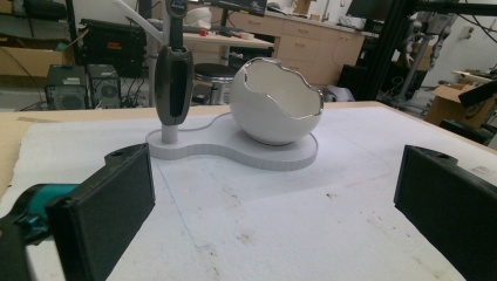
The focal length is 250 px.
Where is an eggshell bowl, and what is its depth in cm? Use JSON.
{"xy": [274, 102], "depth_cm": 30.3}
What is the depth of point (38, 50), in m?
2.07
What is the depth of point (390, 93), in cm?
351.0
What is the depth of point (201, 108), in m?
0.49
